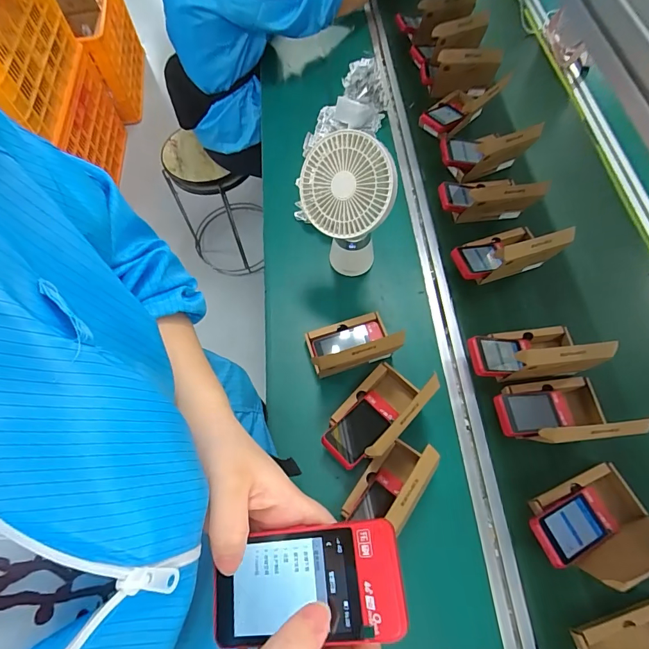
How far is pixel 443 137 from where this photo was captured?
0.92m

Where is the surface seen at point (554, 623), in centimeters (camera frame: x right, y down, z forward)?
(31.9, 41.5, 55.4)

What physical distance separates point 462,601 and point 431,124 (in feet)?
3.04

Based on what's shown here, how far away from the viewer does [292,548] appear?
255 millimetres

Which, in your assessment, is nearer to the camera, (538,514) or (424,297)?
(538,514)

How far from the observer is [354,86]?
3.077 ft

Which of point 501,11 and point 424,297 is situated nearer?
point 424,297

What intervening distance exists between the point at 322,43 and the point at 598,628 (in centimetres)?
140.1

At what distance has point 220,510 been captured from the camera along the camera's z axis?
239 millimetres

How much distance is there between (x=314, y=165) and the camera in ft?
2.02

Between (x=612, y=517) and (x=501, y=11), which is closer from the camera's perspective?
(x=612, y=517)

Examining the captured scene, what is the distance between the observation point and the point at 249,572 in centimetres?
25.6

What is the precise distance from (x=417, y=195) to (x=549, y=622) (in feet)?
2.56

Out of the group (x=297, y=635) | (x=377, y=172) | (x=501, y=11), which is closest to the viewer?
(x=297, y=635)

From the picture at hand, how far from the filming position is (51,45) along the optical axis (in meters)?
2.03

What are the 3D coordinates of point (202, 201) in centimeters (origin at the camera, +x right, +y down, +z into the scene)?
(-51.3, -51.6, 167.8)

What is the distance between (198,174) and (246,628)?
1.32 metres

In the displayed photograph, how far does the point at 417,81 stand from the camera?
3.521 feet

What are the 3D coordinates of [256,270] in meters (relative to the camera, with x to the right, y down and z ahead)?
(-0.284, -0.227, 1.676)

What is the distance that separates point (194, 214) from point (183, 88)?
536 mm

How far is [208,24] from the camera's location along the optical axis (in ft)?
3.51

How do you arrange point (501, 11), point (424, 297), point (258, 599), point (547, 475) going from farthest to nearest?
point (501, 11) → point (424, 297) → point (547, 475) → point (258, 599)

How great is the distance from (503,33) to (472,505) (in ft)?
4.20
